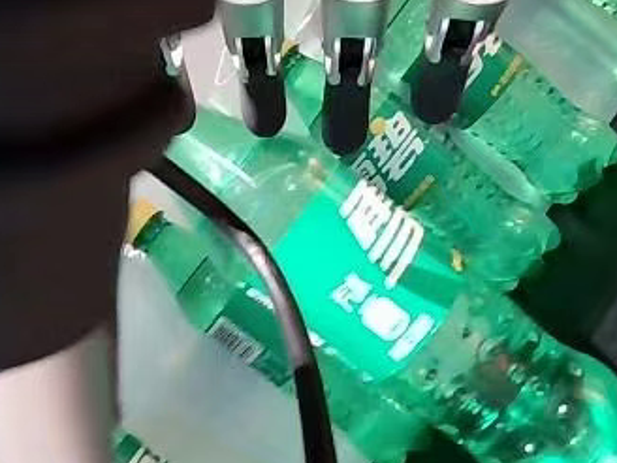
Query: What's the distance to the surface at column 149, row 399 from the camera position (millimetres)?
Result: Approx. 382 mm.
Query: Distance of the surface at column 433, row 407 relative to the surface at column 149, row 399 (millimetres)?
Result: Approx. 229 mm.
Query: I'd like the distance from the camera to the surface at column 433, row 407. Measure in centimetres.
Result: Approx. 21.6 cm.
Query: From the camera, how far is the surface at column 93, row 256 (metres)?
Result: Approx. 0.068 m.
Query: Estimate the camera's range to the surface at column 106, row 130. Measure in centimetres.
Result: Approx. 6.0 cm.
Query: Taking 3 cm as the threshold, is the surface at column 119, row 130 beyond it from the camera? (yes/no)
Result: Yes.
